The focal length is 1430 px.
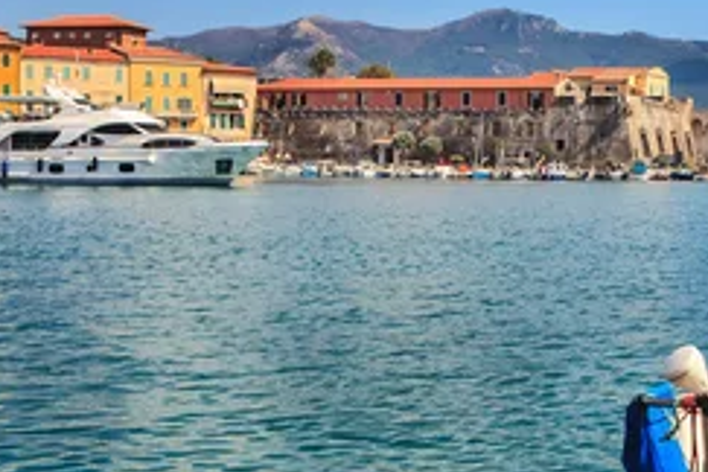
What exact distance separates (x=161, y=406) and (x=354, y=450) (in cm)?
334

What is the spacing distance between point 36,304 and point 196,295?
10.9 ft

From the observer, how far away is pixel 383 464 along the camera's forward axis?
13.5 meters

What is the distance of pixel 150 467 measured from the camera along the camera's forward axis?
1345cm

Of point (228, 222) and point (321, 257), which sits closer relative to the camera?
point (321, 257)

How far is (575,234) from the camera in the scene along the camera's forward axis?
55.2 meters

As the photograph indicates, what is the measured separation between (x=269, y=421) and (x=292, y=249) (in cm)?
2860

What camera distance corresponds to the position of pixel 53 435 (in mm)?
15022

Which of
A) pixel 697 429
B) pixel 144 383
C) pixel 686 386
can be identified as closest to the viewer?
pixel 686 386

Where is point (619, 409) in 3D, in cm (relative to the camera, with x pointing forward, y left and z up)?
(1622, -305, -200)

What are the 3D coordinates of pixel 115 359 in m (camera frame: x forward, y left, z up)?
(20.46, 3.30, -1.74)

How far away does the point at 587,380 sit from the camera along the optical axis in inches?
731

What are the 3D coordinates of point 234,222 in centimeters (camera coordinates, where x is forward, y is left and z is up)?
(5835, 470, 49)

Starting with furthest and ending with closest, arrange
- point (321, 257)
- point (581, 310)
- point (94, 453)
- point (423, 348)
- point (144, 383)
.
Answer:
point (321, 257)
point (581, 310)
point (423, 348)
point (144, 383)
point (94, 453)

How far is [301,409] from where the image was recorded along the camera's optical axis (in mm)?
16418

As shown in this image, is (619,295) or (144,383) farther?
(619,295)

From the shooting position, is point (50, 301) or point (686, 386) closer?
point (686, 386)

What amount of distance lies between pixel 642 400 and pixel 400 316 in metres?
20.3

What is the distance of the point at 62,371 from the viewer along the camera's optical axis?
1941 centimetres

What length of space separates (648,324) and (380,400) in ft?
30.9

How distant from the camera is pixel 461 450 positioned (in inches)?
557

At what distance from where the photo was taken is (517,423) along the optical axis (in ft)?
50.8

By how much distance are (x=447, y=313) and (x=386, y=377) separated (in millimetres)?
7923
